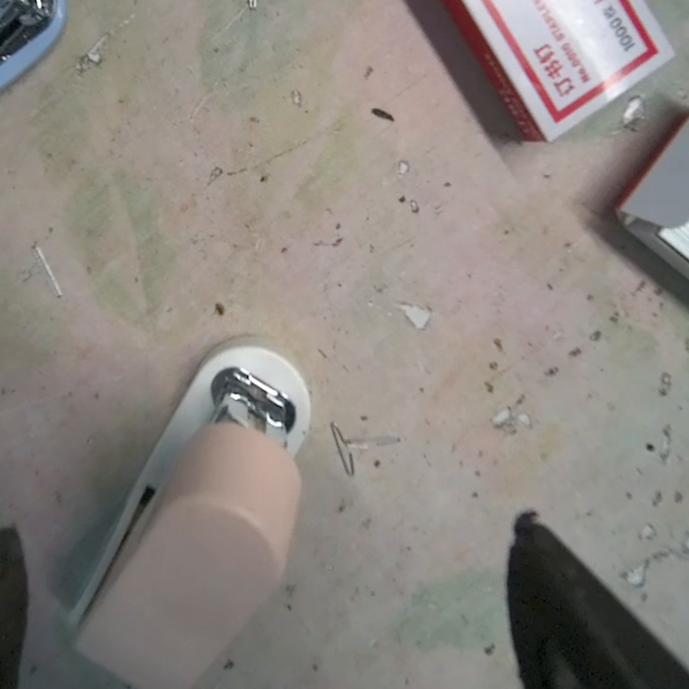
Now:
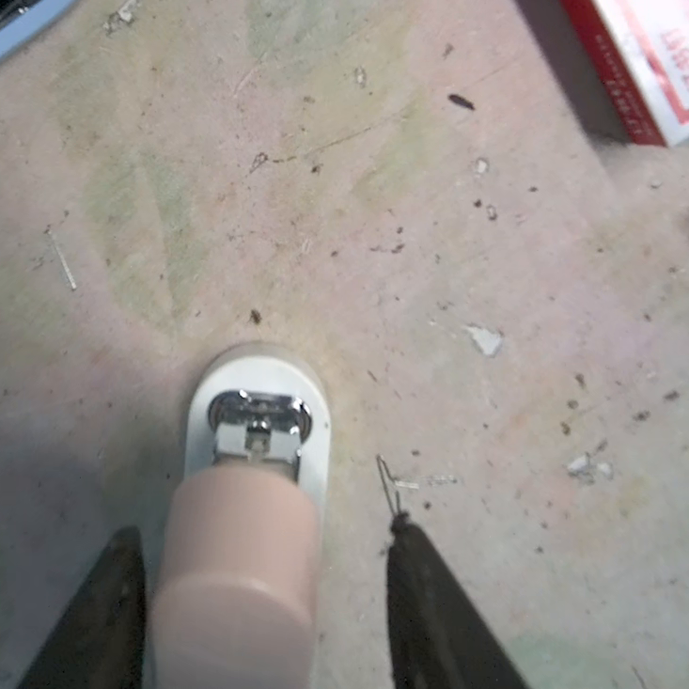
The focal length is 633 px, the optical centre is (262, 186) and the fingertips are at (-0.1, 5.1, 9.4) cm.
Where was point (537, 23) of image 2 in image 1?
[439, 46]
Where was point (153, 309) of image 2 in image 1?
[130, 309]
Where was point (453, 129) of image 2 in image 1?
[377, 137]
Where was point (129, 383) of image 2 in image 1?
[112, 376]
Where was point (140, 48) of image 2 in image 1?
[108, 84]
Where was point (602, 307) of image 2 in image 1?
[511, 281]
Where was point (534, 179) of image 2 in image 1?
[447, 175]
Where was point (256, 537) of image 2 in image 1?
[247, 478]
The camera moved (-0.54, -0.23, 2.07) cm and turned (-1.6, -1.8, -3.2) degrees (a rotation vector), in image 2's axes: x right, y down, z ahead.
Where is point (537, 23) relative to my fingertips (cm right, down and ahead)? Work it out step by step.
Same point in image 1: (439, 46)
Lens distortion: small
Without the rotation = (439, 46) rotated by (1.6, 1.8, 3.2) degrees = (470, 37)
Disparity in x = 470 - 537 = -67 px
Pixels from centre = 470 - 262 = 208 px
Depth = (focal length * move right - pixels from centre * move ahead) / disparity = (633 * (-0.54) - 208 * 2.07) / (-67) = (-341.82 - 430.56) / (-67) = -772.38 / (-67) = 11.5 cm
Right of the camera: about 5.0 cm
Down from the camera: about -2.8 cm
From the fingertips = (right, down, depth) - fingertips = (5.0, -2.8, 11.5) - (-0.1, 5.1, 9.4) = (5.1, -7.9, 2.1) cm
If I closed now, would that point be between the fingertips? no
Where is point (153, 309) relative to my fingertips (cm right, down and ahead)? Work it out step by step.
Same point in image 1: (130, 309)
Lens distortion: small
Without the rotation = (130, 309) rotated by (1.6, 1.8, 3.2) degrees = (145, 283)
Disparity in y = 283 - 309 = -26 px
Pixels from centre = 283 - 186 = 97 px
Depth = (focal length * move down - pixels from centre * move ahead) / disparity = (633 * (-0.23) - 97 * 2.07) / (-26) = (-145.59 - 200.79) / (-26) = -346.38 / (-26) = 13.3 cm
Right of the camera: about -2.3 cm
Down from the camera: about 2.4 cm
From the fingertips = (right, down, depth) - fingertips = (-2.3, 2.4, 13.3) - (-0.1, 5.1, 9.4) = (-2.2, -2.7, 3.9) cm
If I closed now, would that point be between the fingertips? no
